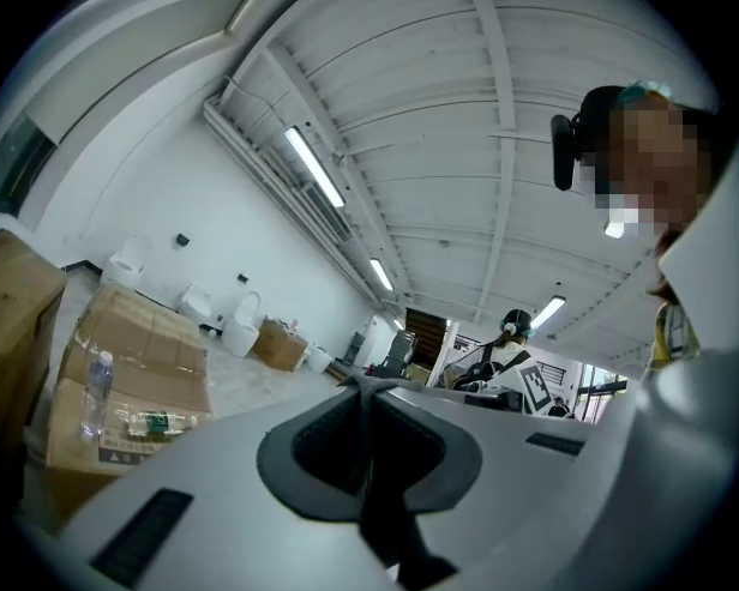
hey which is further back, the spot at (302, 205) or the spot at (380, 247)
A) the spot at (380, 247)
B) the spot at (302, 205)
A
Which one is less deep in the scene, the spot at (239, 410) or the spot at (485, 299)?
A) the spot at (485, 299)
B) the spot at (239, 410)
B
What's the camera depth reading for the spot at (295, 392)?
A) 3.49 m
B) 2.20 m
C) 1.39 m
B
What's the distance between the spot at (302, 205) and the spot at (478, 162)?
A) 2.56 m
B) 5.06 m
A
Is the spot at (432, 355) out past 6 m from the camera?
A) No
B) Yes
A
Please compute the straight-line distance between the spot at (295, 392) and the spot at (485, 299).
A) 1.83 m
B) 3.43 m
B
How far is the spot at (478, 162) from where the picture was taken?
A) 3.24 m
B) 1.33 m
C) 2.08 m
B
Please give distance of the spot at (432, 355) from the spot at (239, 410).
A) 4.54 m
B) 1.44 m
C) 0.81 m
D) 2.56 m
A
